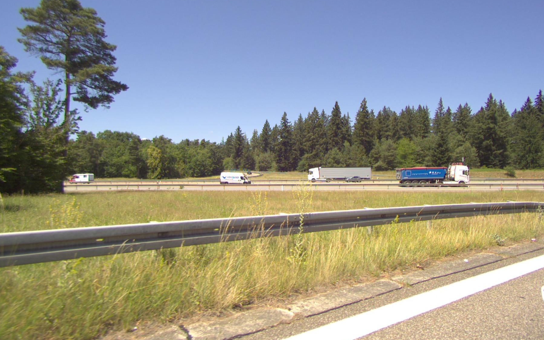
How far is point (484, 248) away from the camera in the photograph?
585 cm

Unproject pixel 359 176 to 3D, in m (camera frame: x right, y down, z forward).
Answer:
(20.45, 1.57, 69.30)

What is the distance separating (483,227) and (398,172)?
5120 cm

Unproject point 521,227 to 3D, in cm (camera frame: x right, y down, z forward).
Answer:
(615, 136, 740)

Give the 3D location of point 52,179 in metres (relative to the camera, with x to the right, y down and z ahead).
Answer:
(-16.03, 0.70, 21.51)

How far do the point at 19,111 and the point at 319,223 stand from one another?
72.1 ft

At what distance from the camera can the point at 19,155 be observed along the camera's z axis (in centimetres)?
1702

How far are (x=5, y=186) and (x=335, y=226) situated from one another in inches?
814

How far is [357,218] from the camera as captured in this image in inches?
208

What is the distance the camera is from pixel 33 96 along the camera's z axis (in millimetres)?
25261

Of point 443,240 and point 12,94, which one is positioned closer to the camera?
point 443,240

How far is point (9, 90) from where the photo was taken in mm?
17278

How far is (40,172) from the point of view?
20.7 metres

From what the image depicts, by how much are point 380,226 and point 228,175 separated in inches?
2251

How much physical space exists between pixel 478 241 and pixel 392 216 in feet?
6.14

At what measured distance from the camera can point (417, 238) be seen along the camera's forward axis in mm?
5330

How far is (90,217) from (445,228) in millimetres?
8756

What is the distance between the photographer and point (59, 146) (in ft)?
81.5

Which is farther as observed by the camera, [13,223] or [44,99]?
[44,99]

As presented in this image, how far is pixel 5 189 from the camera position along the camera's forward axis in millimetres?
18901

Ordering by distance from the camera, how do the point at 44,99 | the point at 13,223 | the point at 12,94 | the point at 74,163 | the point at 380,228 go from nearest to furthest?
1. the point at 380,228
2. the point at 13,223
3. the point at 12,94
4. the point at 44,99
5. the point at 74,163

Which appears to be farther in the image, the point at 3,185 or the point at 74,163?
the point at 74,163

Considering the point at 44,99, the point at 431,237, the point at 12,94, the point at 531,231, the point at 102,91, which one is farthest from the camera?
the point at 102,91
